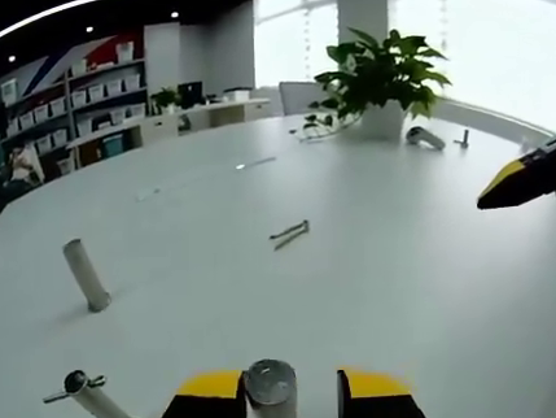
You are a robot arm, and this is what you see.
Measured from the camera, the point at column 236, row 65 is 4.39 m away.
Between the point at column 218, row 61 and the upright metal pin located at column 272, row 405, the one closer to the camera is the upright metal pin located at column 272, row 405.
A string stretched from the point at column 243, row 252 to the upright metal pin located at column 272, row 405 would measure 0.20 m.
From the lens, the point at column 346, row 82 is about 0.75 m away.
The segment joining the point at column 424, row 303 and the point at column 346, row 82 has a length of 0.73 m.
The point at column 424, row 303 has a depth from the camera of 0.19 m.
